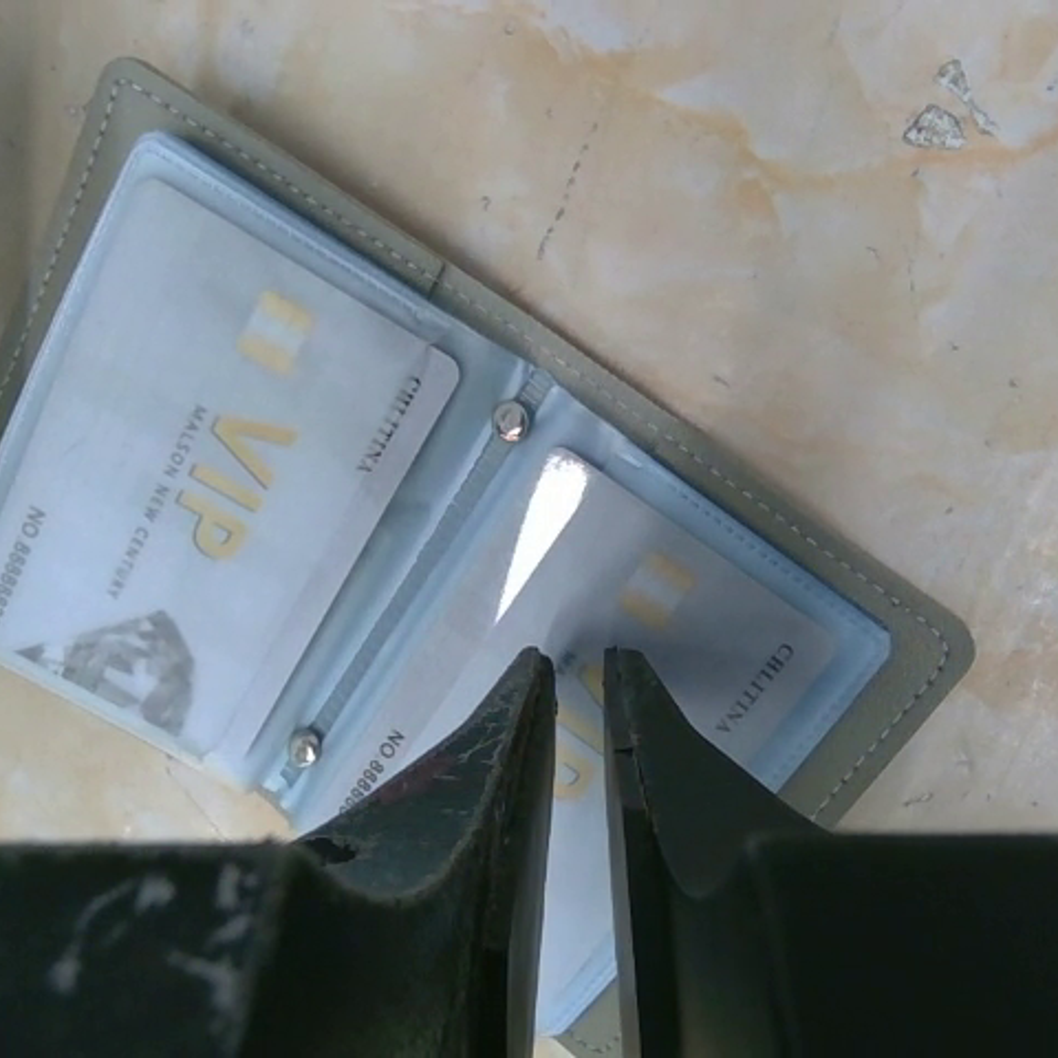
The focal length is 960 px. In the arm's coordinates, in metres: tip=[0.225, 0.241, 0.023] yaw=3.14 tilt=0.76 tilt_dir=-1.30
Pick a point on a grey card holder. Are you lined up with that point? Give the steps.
Grey card holder: pixel (545, 519)
Going straight down, the gripper lands at: (592, 655)
Gap right in the image: about -0.007 m
Gap up in the image: about 0.022 m
Image right, in the arm's axes = (cos(yaw), sin(yaw)) = (cos(3.14), sin(3.14)) = (-1.000, 0.002)
Image up, in the arm's axes = (-sin(yaw), cos(yaw)) = (-0.002, -1.000)
Move = gap right * image right + gap up * image up = -0.007 * (-1.000, 0.002) + 0.022 * (-0.002, -1.000) = (0.007, -0.022) m
Target = tip + move = (0.225, 0.241) + (0.007, -0.022) = (0.232, 0.219) m
Length of the move = sqrt(0.007^2 + (-0.022)^2) = 0.023 m
Lined up (within 0.02 m)? 0.023 >= 0.02, so no
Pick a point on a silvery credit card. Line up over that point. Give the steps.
Silvery credit card: pixel (225, 419)
Going straight down, the gripper lands at: (592, 655)
Gap right in the image: about -0.056 m
Gap up in the image: about 0.038 m
Image right, in the arm's axes = (cos(yaw), sin(yaw)) = (cos(3.14), sin(3.14)) = (-1.000, 0.002)
Image up, in the arm's axes = (-sin(yaw), cos(yaw)) = (-0.002, -1.000)
Move = gap right * image right + gap up * image up = -0.056 * (-1.000, 0.002) + 0.038 * (-0.002, -1.000) = (0.056, -0.038) m
Target = tip + move = (0.225, 0.241) + (0.056, -0.038) = (0.281, 0.203) m
Length of the move = sqrt(0.056^2 + (-0.038)^2) = 0.068 m
Already lined up (within 0.02 m)? 0.068 >= 0.02, so no
